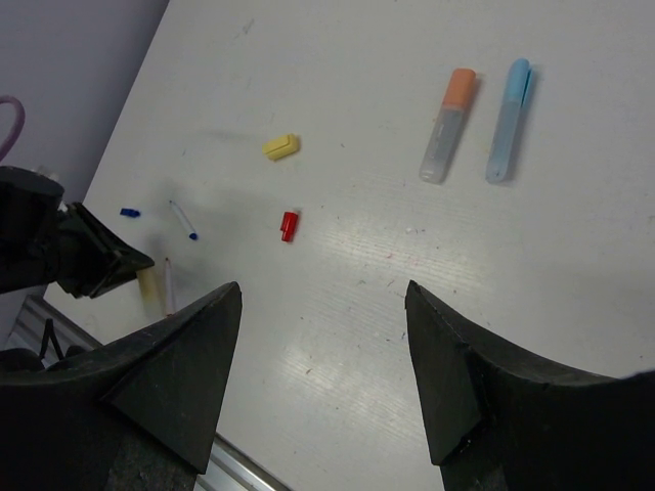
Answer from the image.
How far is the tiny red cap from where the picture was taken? The tiny red cap sits about 46.4 cm away.
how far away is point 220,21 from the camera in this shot Close to 65.2 cm.
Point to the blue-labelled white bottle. I can't find the blue-labelled white bottle in this picture.
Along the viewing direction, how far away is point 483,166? The depth is 38.2 cm.
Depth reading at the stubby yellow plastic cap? Its depth is about 49.6 cm.
